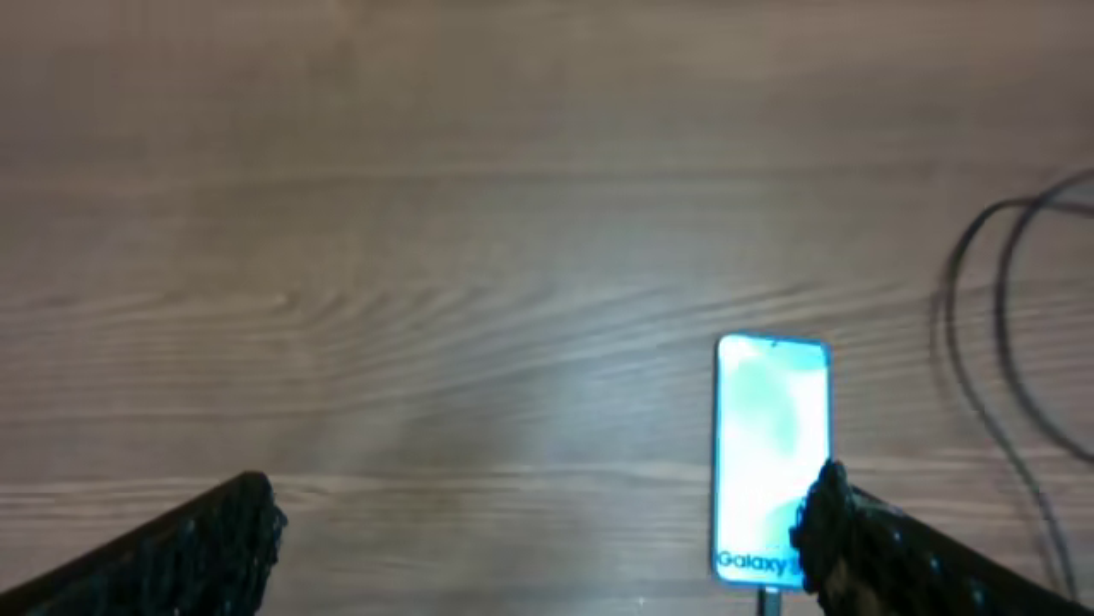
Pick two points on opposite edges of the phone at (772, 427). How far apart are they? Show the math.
Physical size ~ 15.7 cm
Edge pixels: (769, 585), (774, 337)
Apparent size = sqrt((774 - 769)**2 + (585 - 337)**2) = 248 px
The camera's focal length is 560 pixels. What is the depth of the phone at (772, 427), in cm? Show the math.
Distance from the camera = focal length * physical size / apparent size = 560 * 15.7 / 248 = 35.5 cm
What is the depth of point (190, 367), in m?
0.371
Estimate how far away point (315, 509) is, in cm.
35.1
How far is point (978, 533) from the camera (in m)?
0.361
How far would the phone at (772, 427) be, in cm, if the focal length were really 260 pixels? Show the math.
Distance from the camera = focal length * physical size / apparent size = 260 * 15.7 / 248 = 16.5 cm
